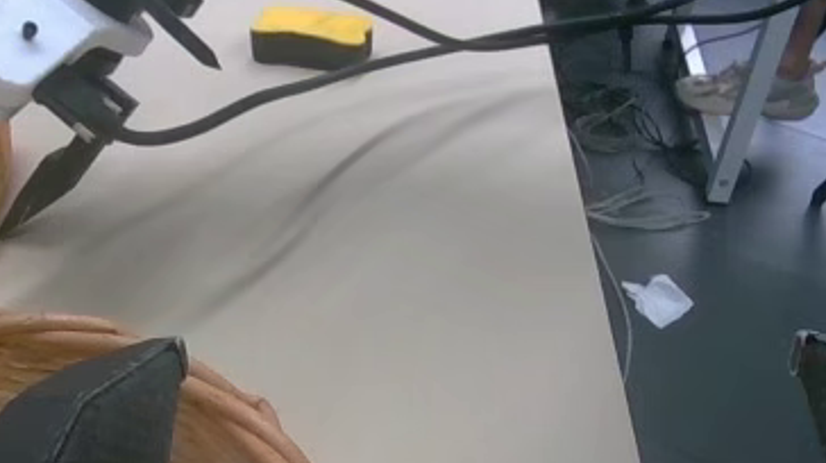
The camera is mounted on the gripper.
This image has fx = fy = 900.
Question: From this photo, how wide is the flat yellow block (centimetres)?
Answer: 3.4cm

Question: What does the flat yellow block measure lengthwise (centimetres)?
Answer: 6.8cm

